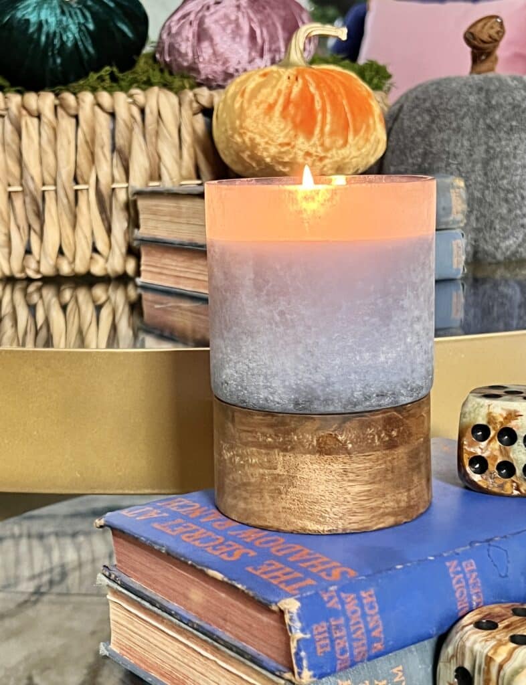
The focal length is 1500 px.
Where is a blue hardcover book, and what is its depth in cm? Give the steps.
Position in the image: (450, 202)
Edges: (449, 175), (451, 227)
Apparent size = sqrt((451 - 449)**2 + (227 - 175)**2) = 52 px
True size ~ 3.3 cm
Depth = focal length * true size / apparent size = 1500 * 3.3 / 52 = 95.2 cm
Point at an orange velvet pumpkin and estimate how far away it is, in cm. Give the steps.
Position in the image: (299, 117)
Edges: (214, 122), (381, 113)
Apparent size = sqrt((381 - 214)**2 + (122 - 113)**2) = 167 px
True size ~ 10.3 cm
Depth = focal length * true size / apparent size = 1500 * 10.3 / 167 = 92.5 cm
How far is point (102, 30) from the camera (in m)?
1.054
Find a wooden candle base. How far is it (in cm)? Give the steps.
Position in the image: (322, 467)
Edges: (215, 467), (429, 467)
Apparent size = 429 - 215 = 214 px
True size ~ 9.0 cm
Depth = focal length * true size / apparent size = 1500 * 9.0 / 214 = 63.1 cm
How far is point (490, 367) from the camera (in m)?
0.730
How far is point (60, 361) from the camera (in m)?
0.690
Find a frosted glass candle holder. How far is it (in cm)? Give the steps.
Position in the image: (320, 293)
Edges: (300, 412), (341, 178)
Apparent size = sqrt((341 - 300)**2 + (412 - 178)**2) = 238 px
True size ~ 10.0 cm
Depth = focal length * true size / apparent size = 1500 * 10.0 / 238 = 63.0 cm
